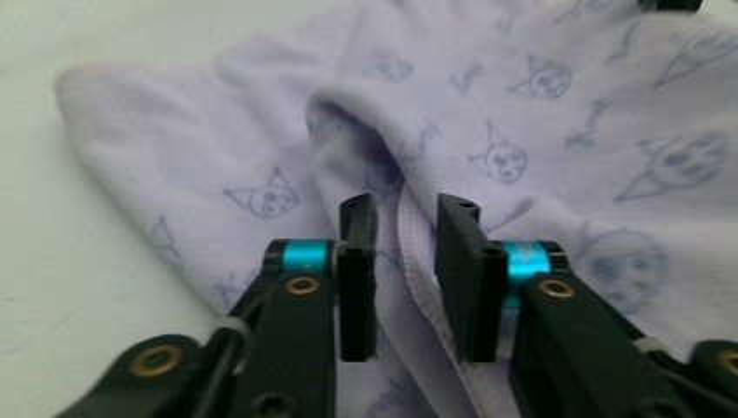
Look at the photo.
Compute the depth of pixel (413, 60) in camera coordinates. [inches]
About 9 inches from the camera.
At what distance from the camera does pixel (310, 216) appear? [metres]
0.16 metres or so.
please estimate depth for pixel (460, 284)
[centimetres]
Approximately 8 centimetres.
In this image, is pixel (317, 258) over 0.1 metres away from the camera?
no
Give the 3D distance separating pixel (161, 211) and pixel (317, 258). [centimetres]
The distance is about 10 centimetres.
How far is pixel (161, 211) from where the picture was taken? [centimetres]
That's 16 centimetres.
